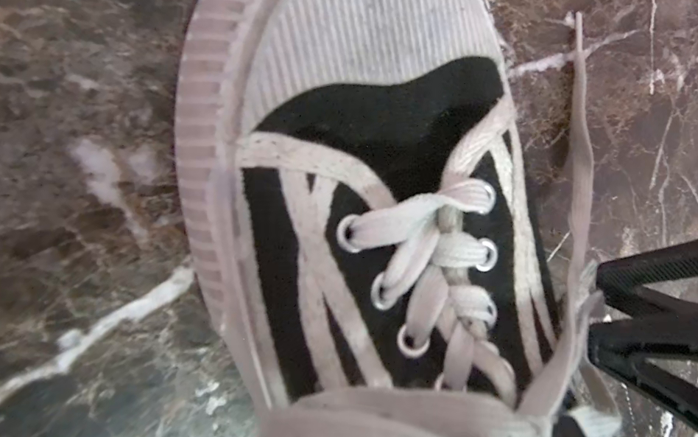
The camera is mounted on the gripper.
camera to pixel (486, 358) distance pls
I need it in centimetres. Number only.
12.4
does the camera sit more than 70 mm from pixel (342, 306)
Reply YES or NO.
YES
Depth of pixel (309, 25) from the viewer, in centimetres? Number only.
11.7
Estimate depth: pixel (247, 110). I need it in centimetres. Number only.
11.6
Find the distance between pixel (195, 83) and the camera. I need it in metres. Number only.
0.123
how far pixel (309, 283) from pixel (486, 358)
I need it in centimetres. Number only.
4.7
